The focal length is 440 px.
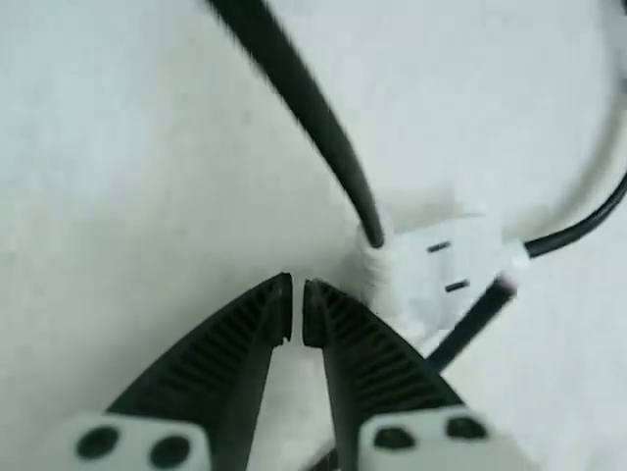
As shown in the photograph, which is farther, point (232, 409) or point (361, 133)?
point (361, 133)

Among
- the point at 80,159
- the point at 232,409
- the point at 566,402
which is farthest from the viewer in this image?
the point at 80,159

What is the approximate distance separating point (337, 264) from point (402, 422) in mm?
74

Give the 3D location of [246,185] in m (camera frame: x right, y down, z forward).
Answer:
(-0.027, -0.017, 0.155)

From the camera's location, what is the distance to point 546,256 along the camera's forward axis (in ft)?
0.470

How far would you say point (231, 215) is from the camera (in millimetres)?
153

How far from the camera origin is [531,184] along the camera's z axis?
5.81 inches

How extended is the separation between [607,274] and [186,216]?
14.0 centimetres

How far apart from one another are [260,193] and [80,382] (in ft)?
0.284

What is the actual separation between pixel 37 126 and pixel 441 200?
148 mm

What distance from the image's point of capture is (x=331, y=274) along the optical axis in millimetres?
148

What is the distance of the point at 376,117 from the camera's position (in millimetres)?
155

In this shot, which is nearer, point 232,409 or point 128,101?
point 232,409

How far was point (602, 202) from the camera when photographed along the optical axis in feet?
0.473

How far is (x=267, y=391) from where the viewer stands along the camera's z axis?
143mm

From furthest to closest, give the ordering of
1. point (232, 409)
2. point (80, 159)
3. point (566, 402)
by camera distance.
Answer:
point (80, 159) > point (566, 402) > point (232, 409)

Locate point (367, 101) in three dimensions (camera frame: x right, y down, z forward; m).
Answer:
(0.016, -0.047, 0.156)

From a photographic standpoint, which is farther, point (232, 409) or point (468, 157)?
point (468, 157)

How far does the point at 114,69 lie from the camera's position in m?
0.164

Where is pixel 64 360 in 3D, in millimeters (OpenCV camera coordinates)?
(-87, 42, 149)

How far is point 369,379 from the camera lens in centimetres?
9.3

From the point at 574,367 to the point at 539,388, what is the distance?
0.013 m

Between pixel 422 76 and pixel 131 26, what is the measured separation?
0.358ft
